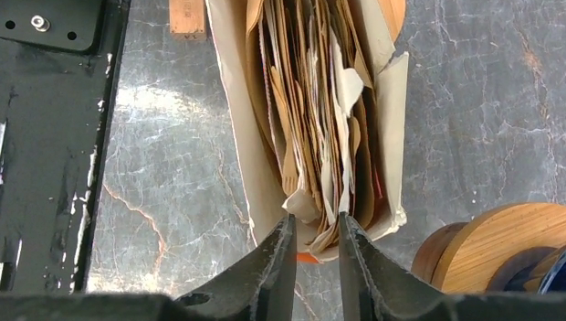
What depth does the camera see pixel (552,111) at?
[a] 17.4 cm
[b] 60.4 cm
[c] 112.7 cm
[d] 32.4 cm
[d] 32.4 cm
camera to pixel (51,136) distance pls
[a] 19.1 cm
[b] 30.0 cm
[b] 30.0 cm
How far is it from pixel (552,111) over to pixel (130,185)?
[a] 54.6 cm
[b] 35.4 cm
[b] 35.4 cm
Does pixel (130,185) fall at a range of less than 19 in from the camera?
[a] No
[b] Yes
[b] Yes
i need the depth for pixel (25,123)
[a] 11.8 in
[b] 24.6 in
[a] 11.8 in
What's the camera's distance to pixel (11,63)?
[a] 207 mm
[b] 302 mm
[b] 302 mm
